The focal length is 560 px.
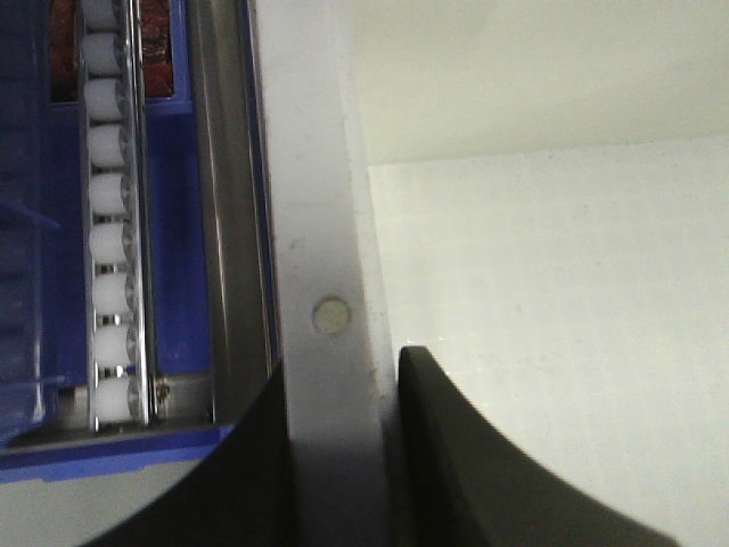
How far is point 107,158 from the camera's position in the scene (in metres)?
0.42

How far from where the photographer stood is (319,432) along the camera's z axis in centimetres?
8.9

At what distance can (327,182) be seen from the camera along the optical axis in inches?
4.00

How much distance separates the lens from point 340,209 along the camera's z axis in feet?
0.33

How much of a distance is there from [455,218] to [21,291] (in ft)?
0.88

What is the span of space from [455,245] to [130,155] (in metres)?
0.26

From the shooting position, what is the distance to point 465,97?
0.27 m

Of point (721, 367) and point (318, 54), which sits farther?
point (721, 367)

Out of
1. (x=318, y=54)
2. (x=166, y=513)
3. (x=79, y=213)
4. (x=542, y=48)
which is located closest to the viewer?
(x=166, y=513)

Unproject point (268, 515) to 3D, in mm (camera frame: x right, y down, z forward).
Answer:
(-9, 31, 67)

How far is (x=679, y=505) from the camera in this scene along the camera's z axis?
30.0 cm

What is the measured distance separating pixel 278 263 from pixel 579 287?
271 millimetres

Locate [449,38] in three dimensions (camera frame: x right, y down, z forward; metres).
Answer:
(0.040, -0.084, 0.224)

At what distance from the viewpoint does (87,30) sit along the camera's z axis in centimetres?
44.3

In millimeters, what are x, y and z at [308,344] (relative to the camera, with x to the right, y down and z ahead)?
(-7, 16, 92)

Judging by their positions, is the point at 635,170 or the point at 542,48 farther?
the point at 635,170

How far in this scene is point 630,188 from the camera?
1.110 feet

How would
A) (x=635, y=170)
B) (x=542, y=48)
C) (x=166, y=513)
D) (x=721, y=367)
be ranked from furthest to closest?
(x=635, y=170)
(x=721, y=367)
(x=542, y=48)
(x=166, y=513)

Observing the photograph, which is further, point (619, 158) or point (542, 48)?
point (619, 158)

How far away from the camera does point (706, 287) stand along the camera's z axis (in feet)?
1.08

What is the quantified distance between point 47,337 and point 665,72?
15.22 inches

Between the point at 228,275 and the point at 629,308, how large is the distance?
243 mm

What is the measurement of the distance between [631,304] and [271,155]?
0.29m
